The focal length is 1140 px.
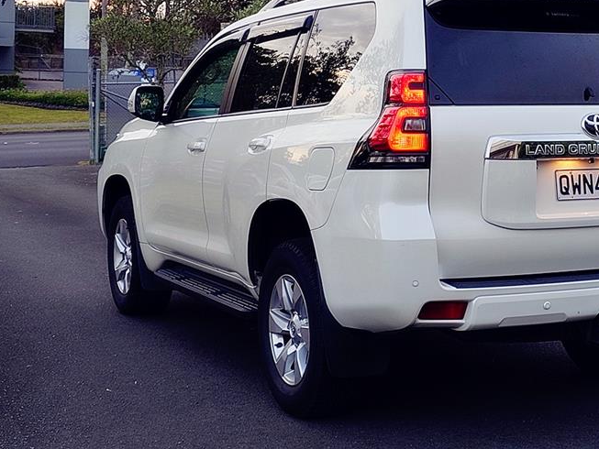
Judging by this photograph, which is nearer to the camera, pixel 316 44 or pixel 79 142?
pixel 316 44

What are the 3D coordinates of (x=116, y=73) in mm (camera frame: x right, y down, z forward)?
(-4273, -3556, 27095)

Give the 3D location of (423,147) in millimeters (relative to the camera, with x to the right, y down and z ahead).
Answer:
(519, -321, 4747)

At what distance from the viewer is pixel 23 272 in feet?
33.1

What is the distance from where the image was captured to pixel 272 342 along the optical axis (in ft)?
18.8

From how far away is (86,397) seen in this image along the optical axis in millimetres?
6048

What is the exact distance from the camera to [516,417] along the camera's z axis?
548 cm

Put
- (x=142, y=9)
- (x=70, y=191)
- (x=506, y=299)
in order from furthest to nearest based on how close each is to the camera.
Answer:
(x=142, y=9) > (x=70, y=191) > (x=506, y=299)

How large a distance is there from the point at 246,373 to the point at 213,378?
0.70 feet

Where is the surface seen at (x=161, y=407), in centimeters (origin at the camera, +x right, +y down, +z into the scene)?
(-68, 91, 583)

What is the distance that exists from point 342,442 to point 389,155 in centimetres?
134

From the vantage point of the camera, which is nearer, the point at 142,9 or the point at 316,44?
the point at 316,44

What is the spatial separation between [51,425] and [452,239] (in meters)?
2.15

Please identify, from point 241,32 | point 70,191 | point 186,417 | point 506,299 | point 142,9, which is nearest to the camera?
point 506,299

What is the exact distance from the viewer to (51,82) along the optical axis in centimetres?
5879

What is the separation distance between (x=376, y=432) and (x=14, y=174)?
54.6 ft

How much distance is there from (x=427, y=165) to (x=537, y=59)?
0.80 meters

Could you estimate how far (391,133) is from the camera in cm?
478

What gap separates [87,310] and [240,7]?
1970 centimetres

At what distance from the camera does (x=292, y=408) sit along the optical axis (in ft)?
18.1

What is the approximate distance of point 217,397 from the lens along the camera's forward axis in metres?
5.99

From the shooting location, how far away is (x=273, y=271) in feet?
18.5
